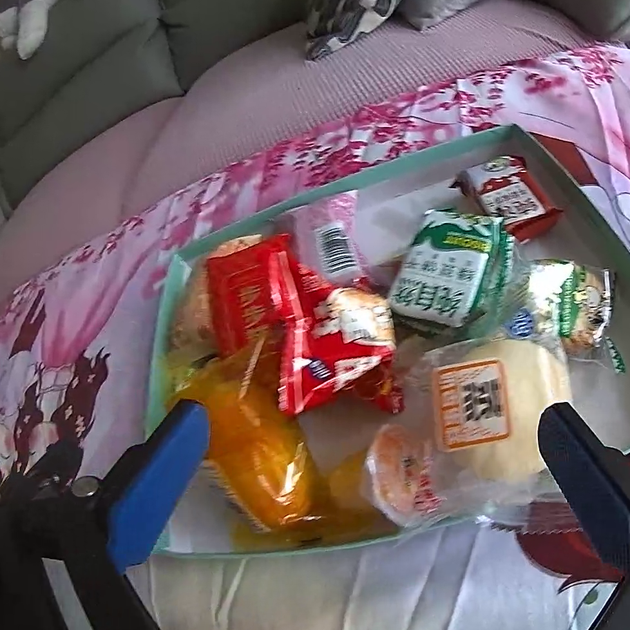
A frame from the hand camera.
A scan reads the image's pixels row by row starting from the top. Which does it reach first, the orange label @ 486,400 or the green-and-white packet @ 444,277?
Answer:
the green-and-white packet
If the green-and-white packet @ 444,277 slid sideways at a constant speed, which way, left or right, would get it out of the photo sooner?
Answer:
right
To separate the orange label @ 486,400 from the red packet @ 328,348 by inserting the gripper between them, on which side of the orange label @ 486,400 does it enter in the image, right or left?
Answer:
left
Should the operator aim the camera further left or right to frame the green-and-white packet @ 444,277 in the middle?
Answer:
right
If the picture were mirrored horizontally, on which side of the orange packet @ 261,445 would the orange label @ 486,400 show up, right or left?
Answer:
left
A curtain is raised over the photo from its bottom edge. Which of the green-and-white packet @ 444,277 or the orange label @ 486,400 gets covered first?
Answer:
the orange label
